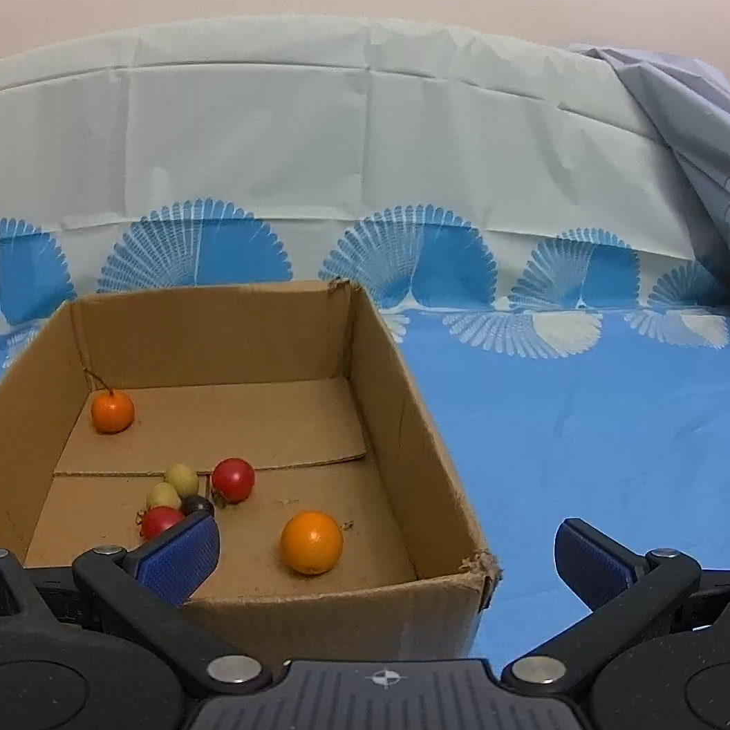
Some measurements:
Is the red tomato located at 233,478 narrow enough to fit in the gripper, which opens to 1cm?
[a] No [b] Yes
a

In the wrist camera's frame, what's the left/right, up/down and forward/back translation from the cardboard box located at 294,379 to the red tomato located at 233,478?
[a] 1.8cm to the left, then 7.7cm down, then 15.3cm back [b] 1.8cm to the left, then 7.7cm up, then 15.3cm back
a

